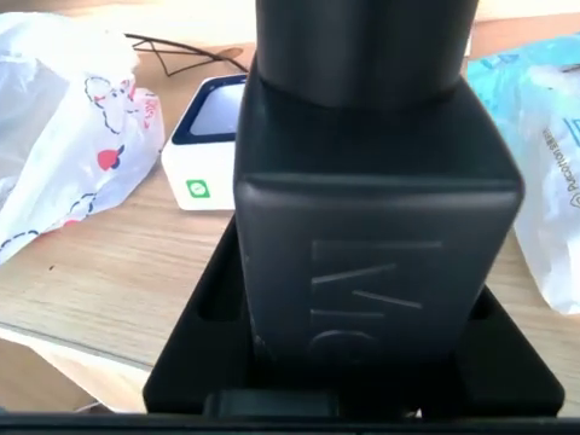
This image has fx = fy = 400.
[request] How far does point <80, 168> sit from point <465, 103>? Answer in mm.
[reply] approximately 345 millimeters
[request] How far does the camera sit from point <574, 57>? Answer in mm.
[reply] approximately 241 millimeters
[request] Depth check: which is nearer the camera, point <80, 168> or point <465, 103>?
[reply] point <465, 103>
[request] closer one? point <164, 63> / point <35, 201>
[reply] point <35, 201>
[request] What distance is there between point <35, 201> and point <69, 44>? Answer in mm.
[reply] approximately 215 millimeters
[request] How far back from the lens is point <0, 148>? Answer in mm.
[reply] approximately 455 millimeters
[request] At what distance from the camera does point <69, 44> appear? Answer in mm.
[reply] approximately 443 millimeters
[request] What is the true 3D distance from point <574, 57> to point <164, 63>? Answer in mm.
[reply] approximately 534 millimeters
